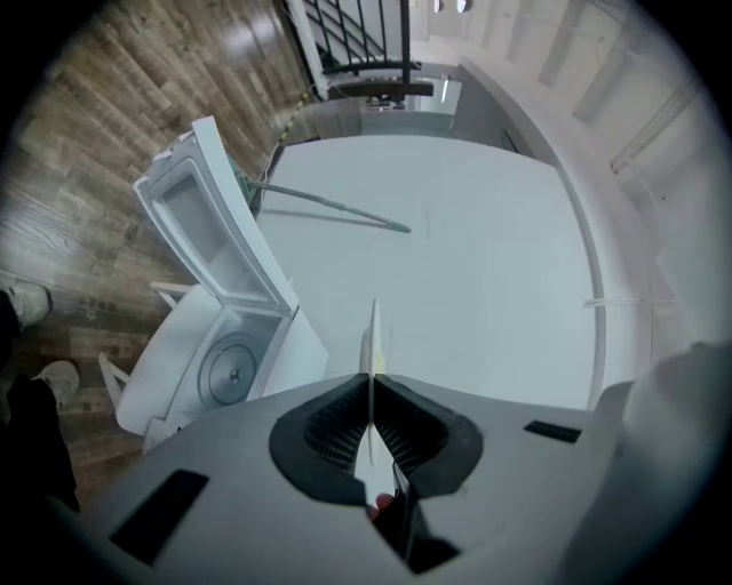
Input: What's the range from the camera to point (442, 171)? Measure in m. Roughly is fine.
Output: 0.77 m
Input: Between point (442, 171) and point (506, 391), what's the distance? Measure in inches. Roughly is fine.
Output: 43 in
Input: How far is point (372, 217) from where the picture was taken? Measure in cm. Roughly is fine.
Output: 70 cm
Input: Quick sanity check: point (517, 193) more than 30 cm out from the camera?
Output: Yes
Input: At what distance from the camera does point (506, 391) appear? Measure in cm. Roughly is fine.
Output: 54 cm
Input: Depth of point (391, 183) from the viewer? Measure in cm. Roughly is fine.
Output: 79 cm
